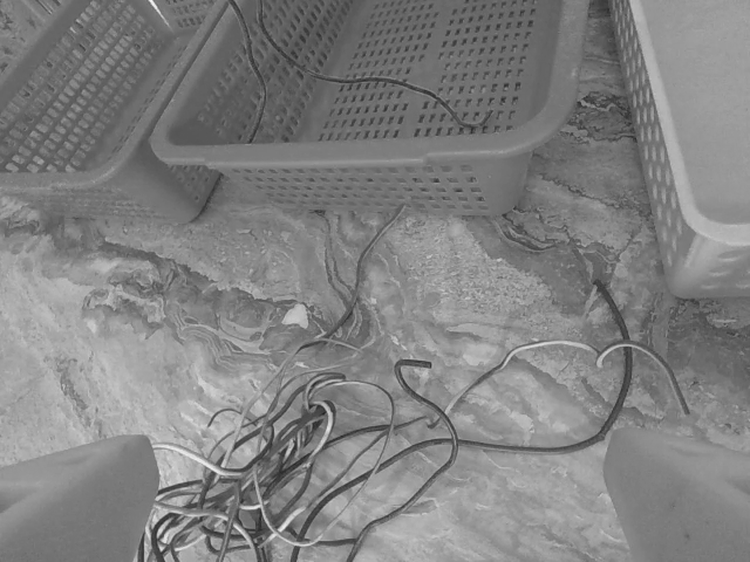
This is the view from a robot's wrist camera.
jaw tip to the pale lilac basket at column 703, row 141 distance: 11.9 inches
